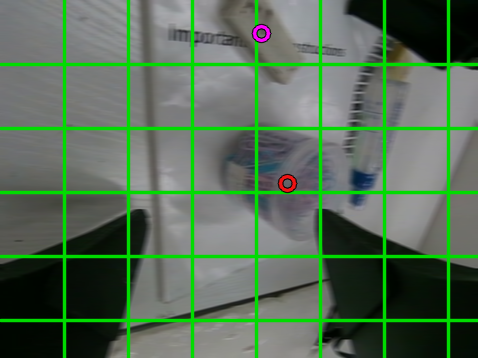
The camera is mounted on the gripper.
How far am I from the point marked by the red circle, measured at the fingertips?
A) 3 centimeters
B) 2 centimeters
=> A
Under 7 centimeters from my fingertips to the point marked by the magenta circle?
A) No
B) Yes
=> A
